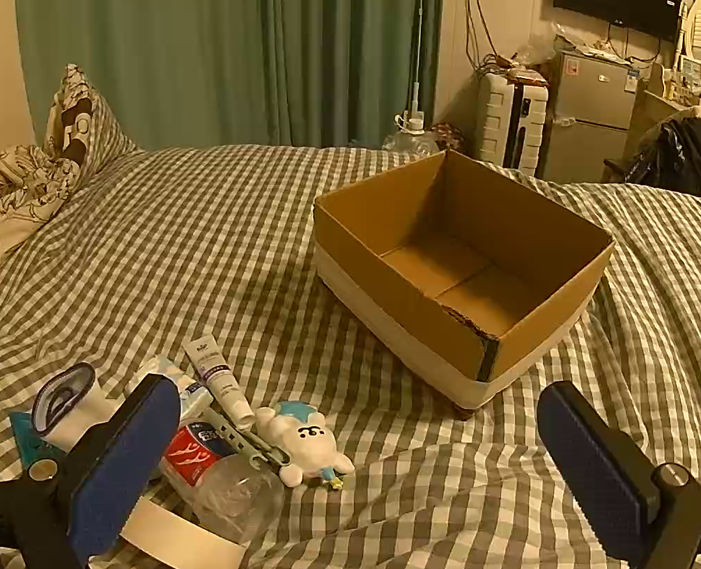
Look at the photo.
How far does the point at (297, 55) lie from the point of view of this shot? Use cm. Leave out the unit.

205.7

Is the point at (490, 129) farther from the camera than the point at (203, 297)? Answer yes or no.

yes

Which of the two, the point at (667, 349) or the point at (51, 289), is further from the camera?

point at (51, 289)

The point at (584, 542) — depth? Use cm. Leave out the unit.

18.3

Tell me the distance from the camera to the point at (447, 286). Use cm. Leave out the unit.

45.1

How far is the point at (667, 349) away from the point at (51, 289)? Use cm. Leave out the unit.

70.6

